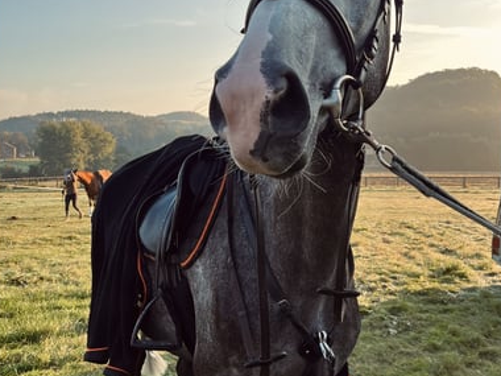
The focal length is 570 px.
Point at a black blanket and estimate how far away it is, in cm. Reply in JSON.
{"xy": [125, 247], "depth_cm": 220.0}
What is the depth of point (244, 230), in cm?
160.1
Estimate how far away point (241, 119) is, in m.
1.074
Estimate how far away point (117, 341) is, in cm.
218.3
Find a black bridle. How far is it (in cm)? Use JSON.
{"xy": [327, 4], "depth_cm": 118.6}
